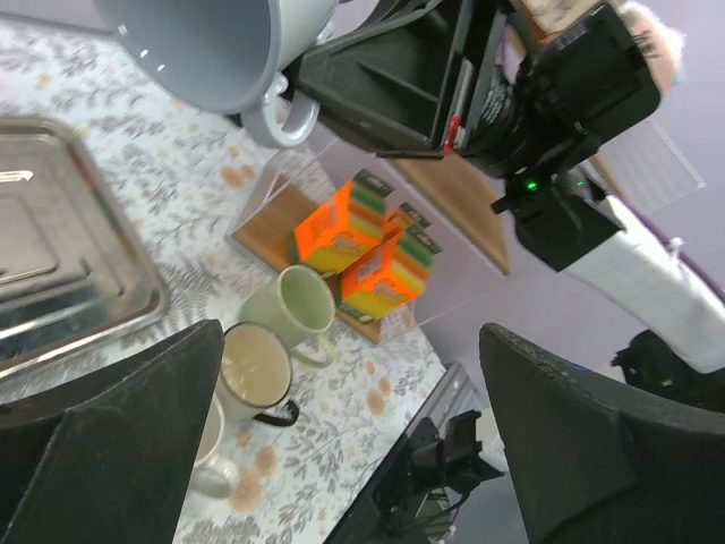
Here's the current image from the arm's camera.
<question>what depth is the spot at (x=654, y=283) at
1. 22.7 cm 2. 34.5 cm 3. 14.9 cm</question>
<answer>2</answer>
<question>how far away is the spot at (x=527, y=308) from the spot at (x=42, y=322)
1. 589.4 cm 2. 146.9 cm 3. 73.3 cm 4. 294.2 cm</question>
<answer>3</answer>
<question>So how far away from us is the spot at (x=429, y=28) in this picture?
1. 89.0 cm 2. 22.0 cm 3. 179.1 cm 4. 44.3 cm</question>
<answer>2</answer>
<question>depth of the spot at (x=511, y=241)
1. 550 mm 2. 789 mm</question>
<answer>2</answer>
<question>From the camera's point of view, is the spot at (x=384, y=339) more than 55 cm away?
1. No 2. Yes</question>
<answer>2</answer>
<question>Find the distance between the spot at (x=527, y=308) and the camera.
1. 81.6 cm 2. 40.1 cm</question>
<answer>1</answer>
